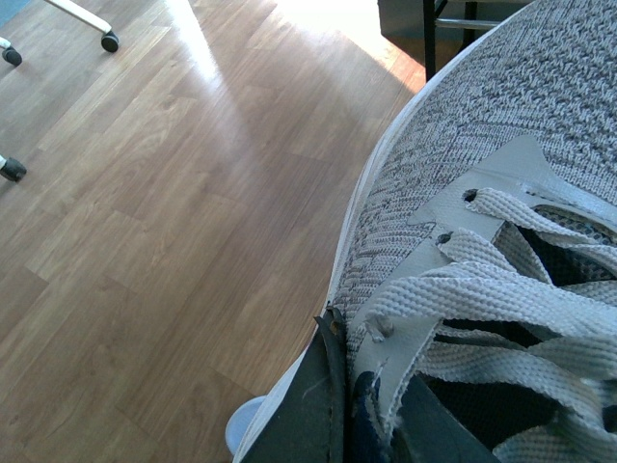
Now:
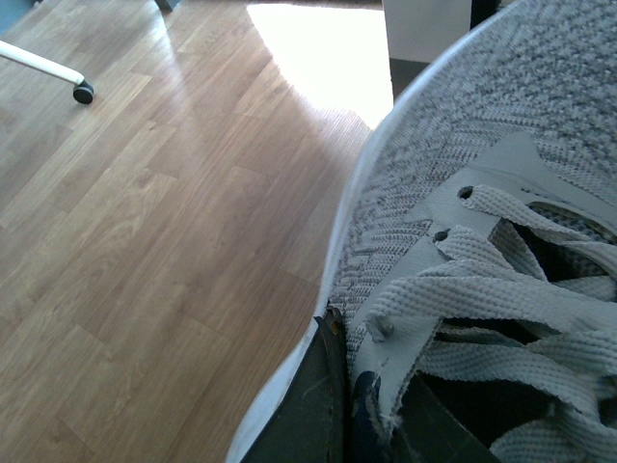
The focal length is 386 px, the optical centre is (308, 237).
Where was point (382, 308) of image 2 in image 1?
moved
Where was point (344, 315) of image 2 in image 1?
on the gripper
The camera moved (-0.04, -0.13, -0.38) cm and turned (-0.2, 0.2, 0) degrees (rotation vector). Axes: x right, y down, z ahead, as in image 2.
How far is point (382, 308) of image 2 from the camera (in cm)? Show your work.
Same point in image 1: it moved, so can't triangulate
Depth ≈ 8.4 cm
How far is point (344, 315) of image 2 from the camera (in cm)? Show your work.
Same point in image 1: it moves with the camera, so can't triangulate
Depth ≈ 8.4 cm
